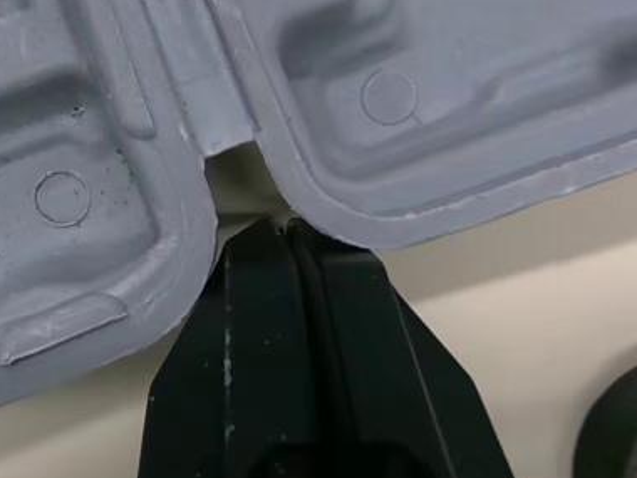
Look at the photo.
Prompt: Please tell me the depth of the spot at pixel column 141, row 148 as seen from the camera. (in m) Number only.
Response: 0.080

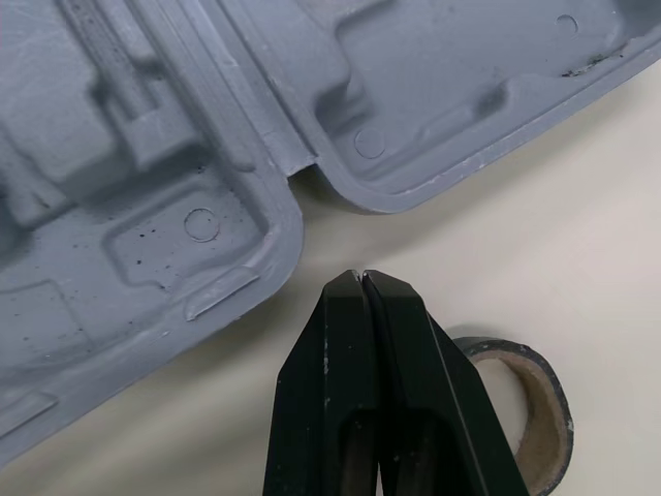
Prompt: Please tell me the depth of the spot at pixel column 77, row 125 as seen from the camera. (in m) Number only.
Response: 0.082

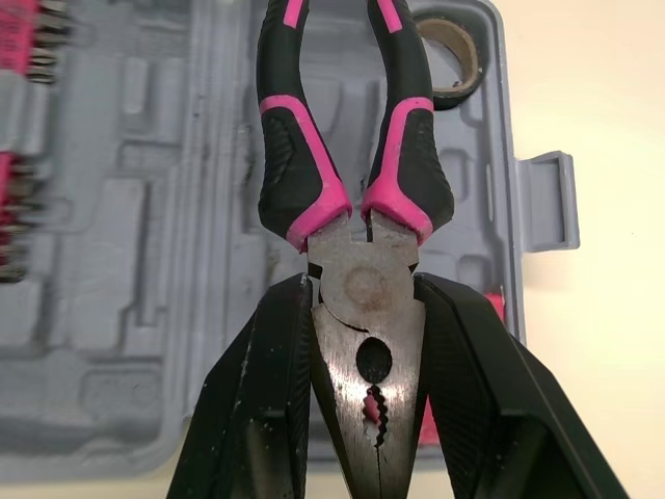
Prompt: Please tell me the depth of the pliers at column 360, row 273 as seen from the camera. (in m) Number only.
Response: 0.088

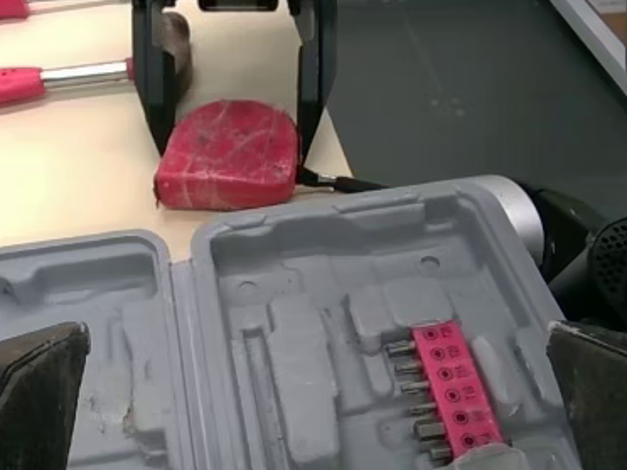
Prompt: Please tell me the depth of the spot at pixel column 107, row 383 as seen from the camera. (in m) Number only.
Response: 0.212

